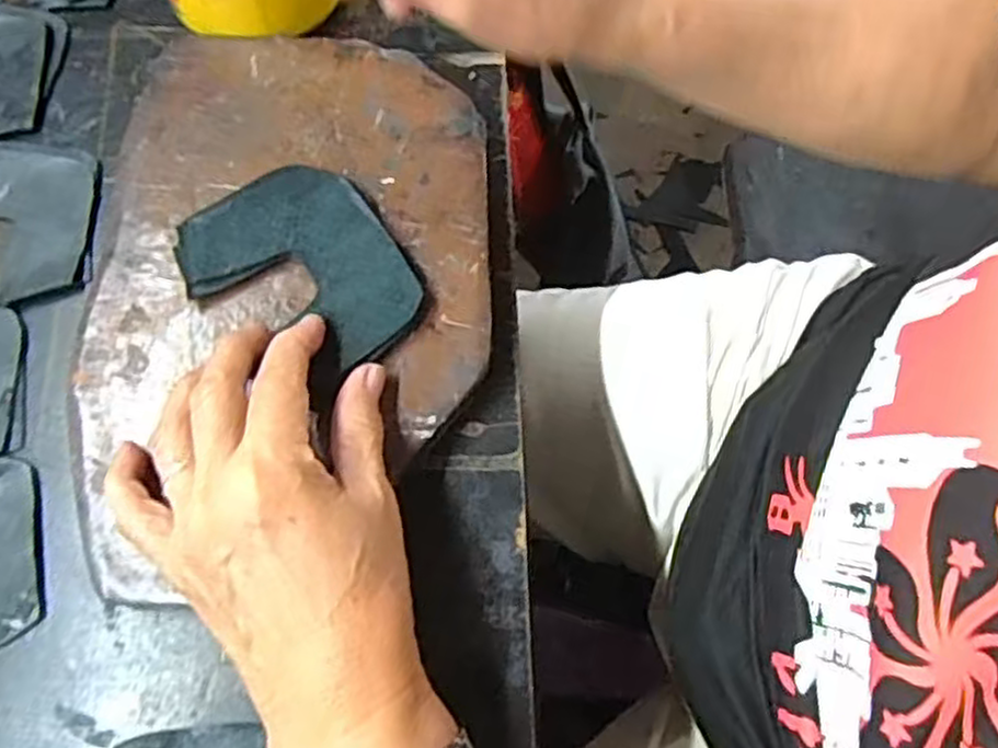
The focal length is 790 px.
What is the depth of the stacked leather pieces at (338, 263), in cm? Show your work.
Opposite edges: (231, 192), (382, 357)
True size ≈ 9.7 cm
Size in pixels = √((382 − 231)² + (357 − 192)²) = 224 px
Distance from the camera = focal length × true size / size in pixels = 790 × 9.7 / 224 = 34.2 cm
